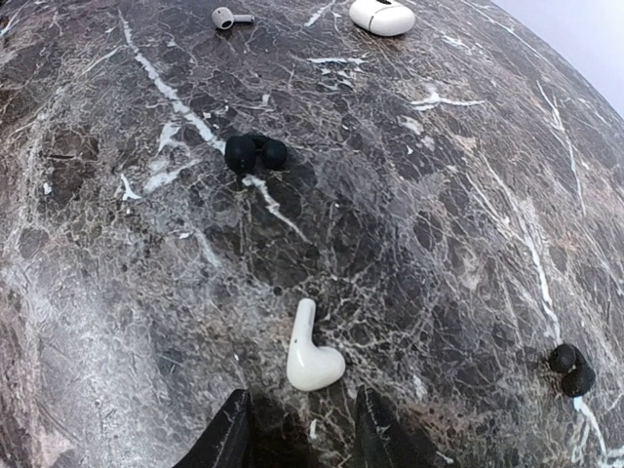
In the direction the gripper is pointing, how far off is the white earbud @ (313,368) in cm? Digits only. 0.7
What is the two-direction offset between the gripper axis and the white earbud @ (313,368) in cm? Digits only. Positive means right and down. 0.3, -1.0
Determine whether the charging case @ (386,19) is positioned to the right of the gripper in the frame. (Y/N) Y
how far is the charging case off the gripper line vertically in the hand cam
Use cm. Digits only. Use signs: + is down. -14.3
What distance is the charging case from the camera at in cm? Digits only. 21.1
